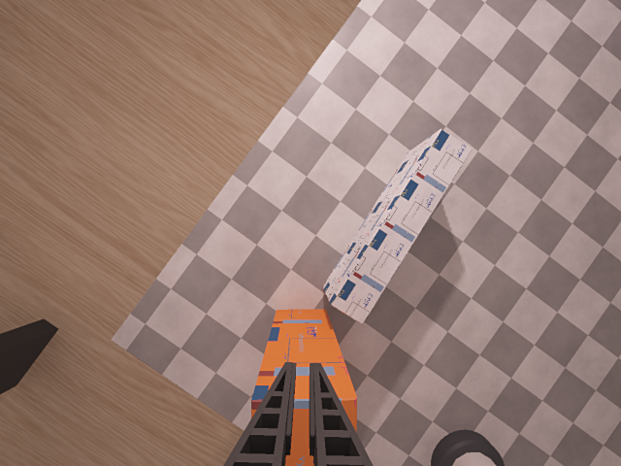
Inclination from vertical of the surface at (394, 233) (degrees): 90 degrees
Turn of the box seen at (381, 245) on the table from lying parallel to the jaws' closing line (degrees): 60 degrees
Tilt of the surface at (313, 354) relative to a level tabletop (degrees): 90 degrees
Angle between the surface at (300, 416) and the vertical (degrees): 90 degrees
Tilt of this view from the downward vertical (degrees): 3 degrees
